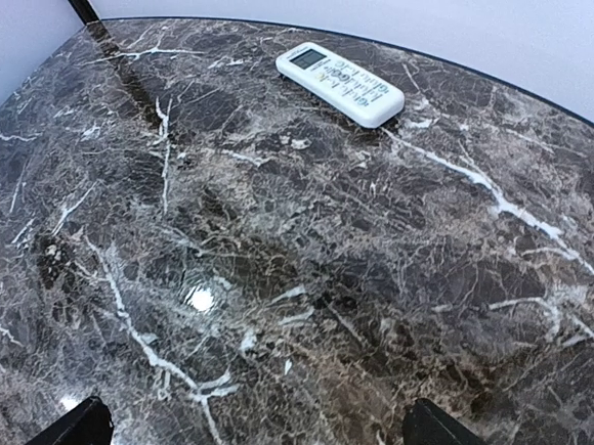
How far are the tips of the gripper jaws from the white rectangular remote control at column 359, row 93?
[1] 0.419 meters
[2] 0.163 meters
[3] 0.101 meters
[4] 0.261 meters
4
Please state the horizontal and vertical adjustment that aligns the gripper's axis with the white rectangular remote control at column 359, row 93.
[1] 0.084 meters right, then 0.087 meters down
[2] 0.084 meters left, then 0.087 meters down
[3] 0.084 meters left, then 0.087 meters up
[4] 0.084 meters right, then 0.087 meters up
4
